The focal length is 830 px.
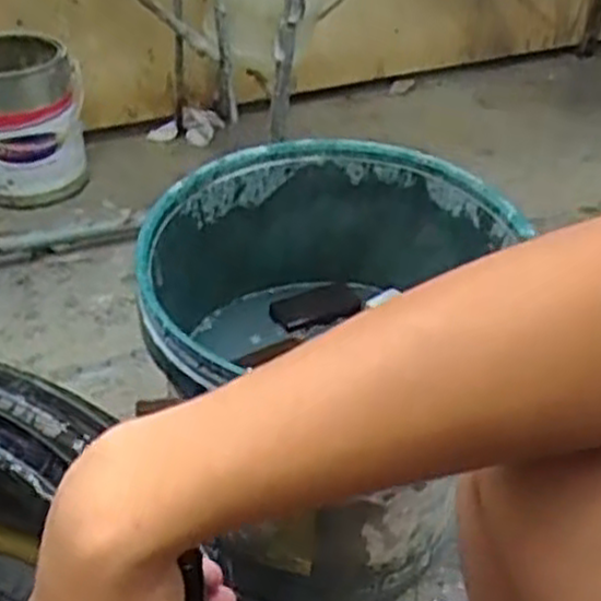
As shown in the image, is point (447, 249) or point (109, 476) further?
point (447, 249)

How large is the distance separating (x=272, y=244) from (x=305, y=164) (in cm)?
8.5

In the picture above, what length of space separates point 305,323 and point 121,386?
0.280 metres

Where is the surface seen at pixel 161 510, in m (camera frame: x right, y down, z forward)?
(-0.047, 0.070, 0.277)

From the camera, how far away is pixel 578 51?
1.694 metres

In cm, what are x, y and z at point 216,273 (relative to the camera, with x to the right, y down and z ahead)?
(-7.6, -2.4, 75.8)

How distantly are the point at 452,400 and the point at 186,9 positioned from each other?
1.163 m

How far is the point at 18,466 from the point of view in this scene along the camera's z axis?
57.1 cm

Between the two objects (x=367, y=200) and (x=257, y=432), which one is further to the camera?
(x=367, y=200)

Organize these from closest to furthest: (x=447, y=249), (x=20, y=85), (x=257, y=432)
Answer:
(x=257, y=432), (x=447, y=249), (x=20, y=85)

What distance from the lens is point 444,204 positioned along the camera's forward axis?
735 mm

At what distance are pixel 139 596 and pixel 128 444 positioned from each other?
53 millimetres

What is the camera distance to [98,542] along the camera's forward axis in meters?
0.278

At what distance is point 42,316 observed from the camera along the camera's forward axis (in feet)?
3.445

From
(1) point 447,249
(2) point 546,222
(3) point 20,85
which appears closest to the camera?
(1) point 447,249

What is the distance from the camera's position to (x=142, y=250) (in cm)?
63.9

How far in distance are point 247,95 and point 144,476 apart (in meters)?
1.121

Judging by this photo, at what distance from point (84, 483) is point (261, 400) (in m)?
0.070

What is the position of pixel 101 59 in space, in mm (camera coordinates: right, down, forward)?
(-318, -384, 1329)

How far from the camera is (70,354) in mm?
993

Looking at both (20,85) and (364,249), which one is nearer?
(364,249)

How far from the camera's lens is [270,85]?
122.5 cm

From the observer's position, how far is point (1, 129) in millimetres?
1167
